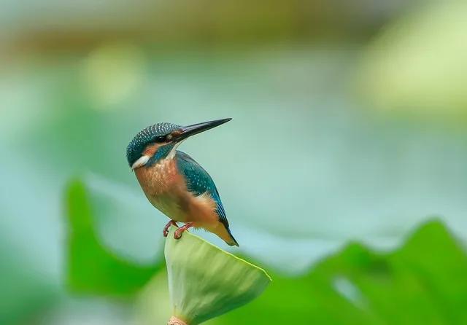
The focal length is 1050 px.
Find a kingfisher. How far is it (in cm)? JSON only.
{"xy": [177, 179], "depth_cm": 76.5}
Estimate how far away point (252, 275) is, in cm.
70.3
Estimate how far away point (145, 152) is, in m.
0.78
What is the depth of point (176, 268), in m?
0.75
